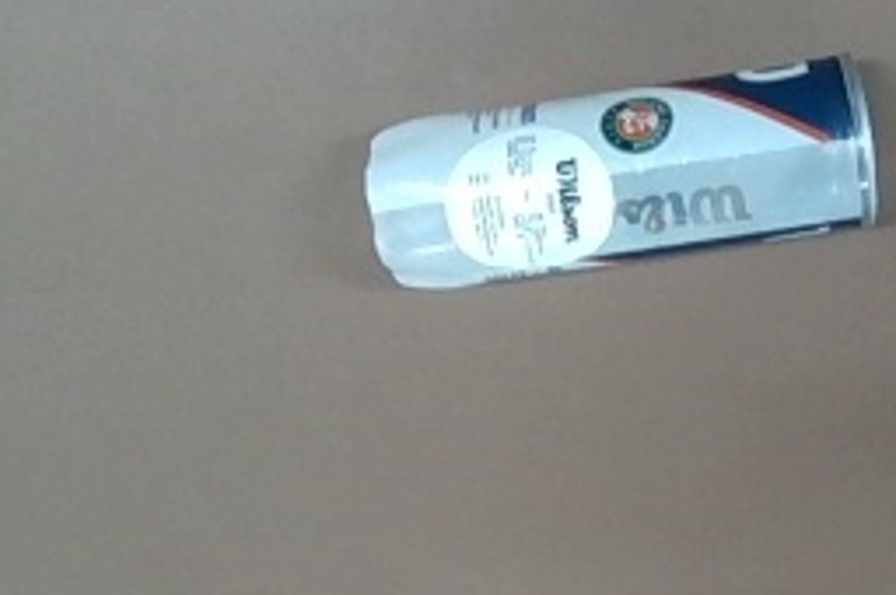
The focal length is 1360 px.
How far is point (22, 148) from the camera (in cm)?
63.5
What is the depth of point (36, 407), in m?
0.66
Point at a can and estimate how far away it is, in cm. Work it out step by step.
Position in the image: (757, 152)
Endpoints: (373, 213), (868, 138)
Size in the image = sqrt((868 - 373)^2 + (213 - 138)^2) = 501 px
Real size: about 20.5 cm
Distance = focal length * real size / size in the image = 1360 * 20.5 / 501 = 55.6 cm
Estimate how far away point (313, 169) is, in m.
0.63
